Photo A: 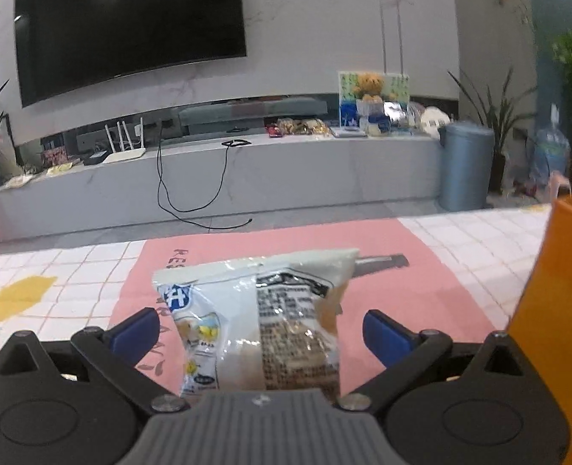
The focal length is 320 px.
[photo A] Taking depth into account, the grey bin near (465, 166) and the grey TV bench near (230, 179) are 1.01m apart.
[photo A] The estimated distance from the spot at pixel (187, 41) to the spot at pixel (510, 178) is 1.96m.
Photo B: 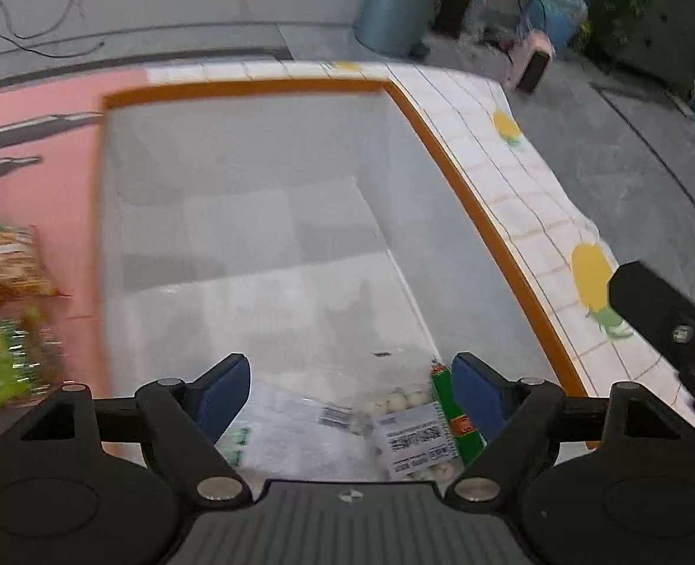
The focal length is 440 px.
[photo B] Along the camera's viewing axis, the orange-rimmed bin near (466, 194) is 0.25m out.
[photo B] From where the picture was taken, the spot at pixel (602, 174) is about 1.33m away.
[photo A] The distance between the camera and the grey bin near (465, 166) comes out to 1.20m.
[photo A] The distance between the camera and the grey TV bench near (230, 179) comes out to 1.30m.
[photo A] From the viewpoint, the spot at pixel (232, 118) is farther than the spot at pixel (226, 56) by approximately 0.24m.
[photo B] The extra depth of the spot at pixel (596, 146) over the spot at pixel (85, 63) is 0.39m.
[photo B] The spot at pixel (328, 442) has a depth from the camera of 0.26m.
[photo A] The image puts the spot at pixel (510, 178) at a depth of 1.63m.
